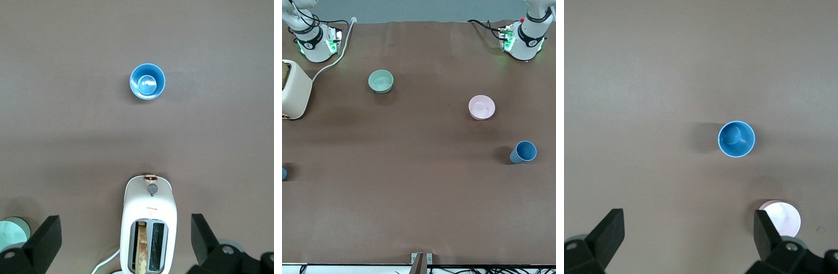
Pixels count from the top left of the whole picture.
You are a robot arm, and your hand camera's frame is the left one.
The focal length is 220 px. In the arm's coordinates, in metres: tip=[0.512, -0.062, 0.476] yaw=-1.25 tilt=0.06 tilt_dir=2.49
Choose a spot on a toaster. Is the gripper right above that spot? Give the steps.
Toaster: at (149, 228)
Going straight down, the gripper lands at: (143, 133)
Error right in the picture ~ 0.019 m
Error up in the picture ~ -0.204 m
Picture right, in the arm's axes = (cos(yaw), sin(yaw)) = (cos(-1.25), sin(-1.25)) = (0.315, -0.949)
Picture up, in the arm's axes = (-sin(yaw), cos(yaw)) = (0.949, 0.315)
Move = error right * picture right + error up * picture up = 0.019 * (0.315, -0.949) + (-0.204) * (0.949, 0.315) = (-0.188, -0.082) m
New position = tip + move = (0.512, -0.062) + (-0.188, -0.082) = (0.324, -0.144) m
Length of the move = sqrt((-0.188)**2 + (-0.082)**2) = 0.205 m
Lined up (within 0.02 m)? 0.205 >= 0.02, so no
